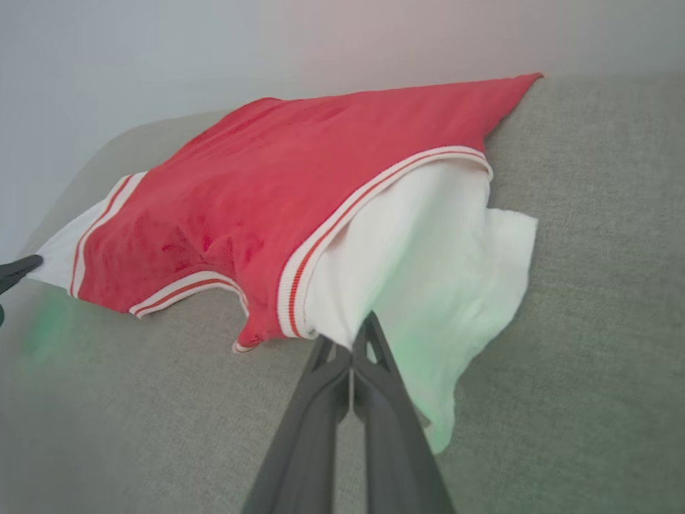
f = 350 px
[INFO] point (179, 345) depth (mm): 252
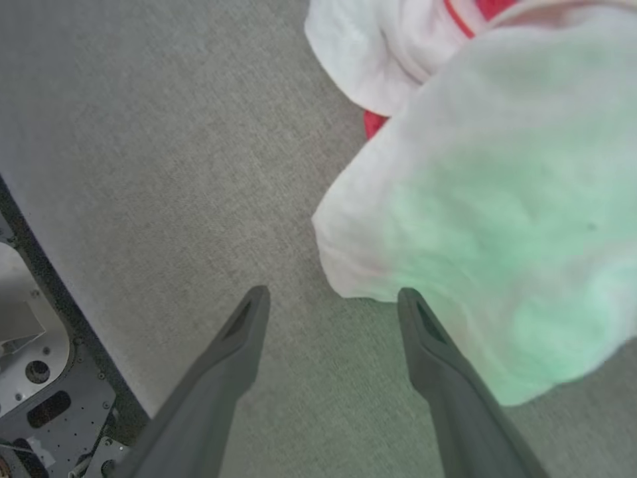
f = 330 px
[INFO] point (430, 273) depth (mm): 109
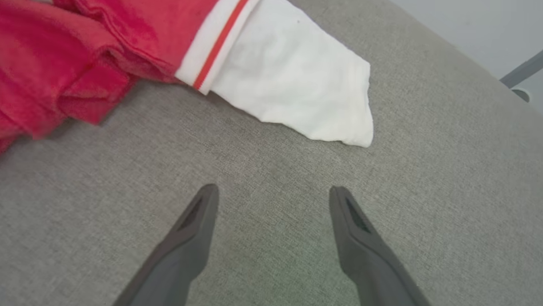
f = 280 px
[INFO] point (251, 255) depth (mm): 164
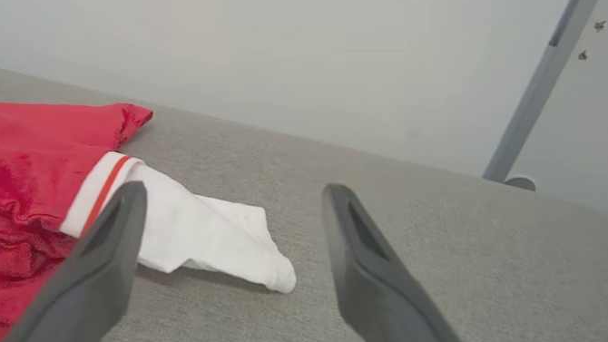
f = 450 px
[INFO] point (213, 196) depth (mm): 328
